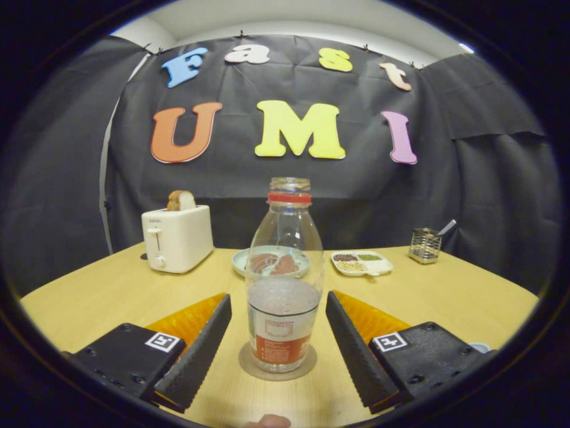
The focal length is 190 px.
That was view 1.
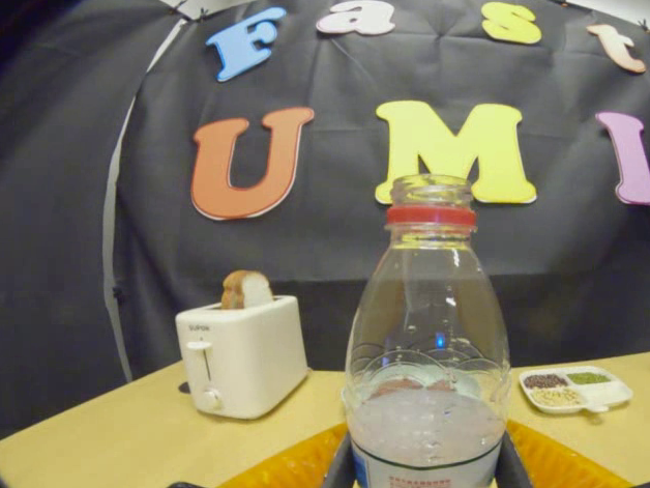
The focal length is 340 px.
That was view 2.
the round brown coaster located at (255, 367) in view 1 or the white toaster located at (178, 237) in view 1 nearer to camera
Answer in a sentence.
The closer one is the round brown coaster.
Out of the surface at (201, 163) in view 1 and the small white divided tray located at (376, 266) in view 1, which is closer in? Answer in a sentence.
The nearer one is the small white divided tray located at (376, 266) in view 1.
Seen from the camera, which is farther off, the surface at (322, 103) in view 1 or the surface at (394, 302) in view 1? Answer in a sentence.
The more distant is the surface at (322, 103) in view 1.
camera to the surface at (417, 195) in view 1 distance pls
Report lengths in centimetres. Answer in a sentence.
It's roughly 73 centimeters from the lens.
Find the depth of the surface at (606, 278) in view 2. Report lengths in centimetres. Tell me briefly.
Depth: 53 centimeters.
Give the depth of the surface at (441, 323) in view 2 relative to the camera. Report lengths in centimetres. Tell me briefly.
9 centimeters.
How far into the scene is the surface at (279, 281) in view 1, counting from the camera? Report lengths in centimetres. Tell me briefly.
Roughly 12 centimeters from the viewpoint.
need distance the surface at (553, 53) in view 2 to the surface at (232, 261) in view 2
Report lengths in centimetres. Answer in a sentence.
I'd say 105 centimeters.
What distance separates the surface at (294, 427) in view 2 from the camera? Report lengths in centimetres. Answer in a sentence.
That's 36 centimeters.
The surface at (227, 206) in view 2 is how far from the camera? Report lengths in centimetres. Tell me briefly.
Roughly 75 centimeters from the viewpoint.
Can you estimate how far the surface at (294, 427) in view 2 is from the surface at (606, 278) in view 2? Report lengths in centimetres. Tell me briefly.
Straight line: 69 centimeters.
